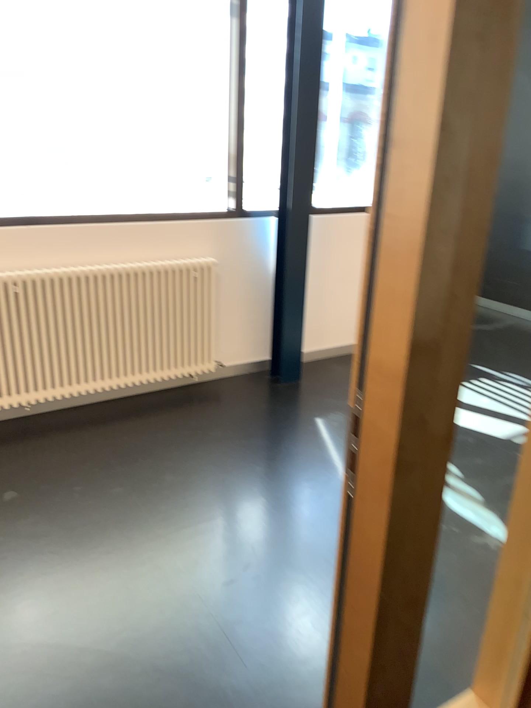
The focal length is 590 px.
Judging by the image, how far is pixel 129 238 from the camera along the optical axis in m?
3.43

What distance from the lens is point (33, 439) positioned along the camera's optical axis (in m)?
3.11

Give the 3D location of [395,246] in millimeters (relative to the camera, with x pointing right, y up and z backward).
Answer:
(199, 152, -897)

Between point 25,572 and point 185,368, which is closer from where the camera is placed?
point 25,572

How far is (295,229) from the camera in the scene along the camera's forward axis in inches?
142

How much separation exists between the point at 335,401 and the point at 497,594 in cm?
219

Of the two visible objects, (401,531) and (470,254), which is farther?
(401,531)

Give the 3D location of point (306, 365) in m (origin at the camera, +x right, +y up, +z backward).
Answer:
(0.31, -0.14, -4.34)

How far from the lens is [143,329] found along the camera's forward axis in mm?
3551

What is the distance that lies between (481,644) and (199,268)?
101 inches

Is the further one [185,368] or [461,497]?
[185,368]

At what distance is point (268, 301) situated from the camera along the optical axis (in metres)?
3.95

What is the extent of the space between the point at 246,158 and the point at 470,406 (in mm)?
2511

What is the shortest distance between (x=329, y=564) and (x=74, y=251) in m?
2.14

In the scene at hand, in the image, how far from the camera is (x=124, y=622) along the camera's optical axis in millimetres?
1964

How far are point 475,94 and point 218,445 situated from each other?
2524 mm

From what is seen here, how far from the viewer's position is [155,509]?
257 centimetres

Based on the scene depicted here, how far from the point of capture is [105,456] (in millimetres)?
2973

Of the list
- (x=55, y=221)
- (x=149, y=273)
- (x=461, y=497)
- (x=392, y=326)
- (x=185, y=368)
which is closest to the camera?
(x=392, y=326)

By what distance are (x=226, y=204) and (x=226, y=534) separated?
6.70 ft

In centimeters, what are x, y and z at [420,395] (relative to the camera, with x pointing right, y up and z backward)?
(25, -8, -94)

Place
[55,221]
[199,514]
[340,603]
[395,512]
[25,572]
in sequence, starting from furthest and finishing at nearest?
[55,221] → [199,514] → [25,572] → [340,603] → [395,512]

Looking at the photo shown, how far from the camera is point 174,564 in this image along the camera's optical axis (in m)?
2.24
